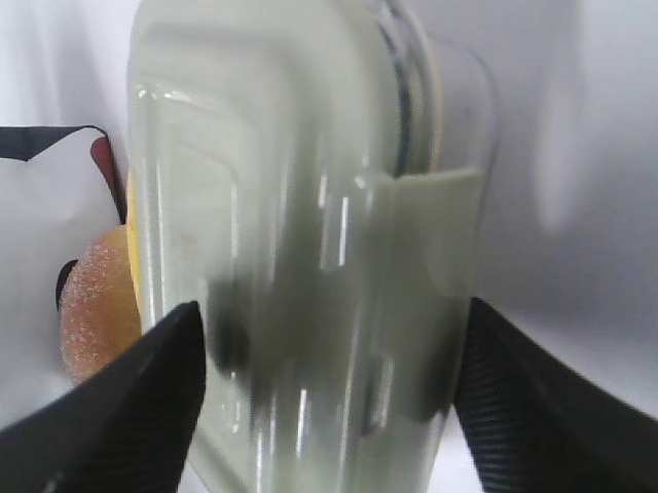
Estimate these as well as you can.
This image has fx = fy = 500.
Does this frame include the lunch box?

Yes

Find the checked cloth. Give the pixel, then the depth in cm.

There isn't a checked cloth in this view.

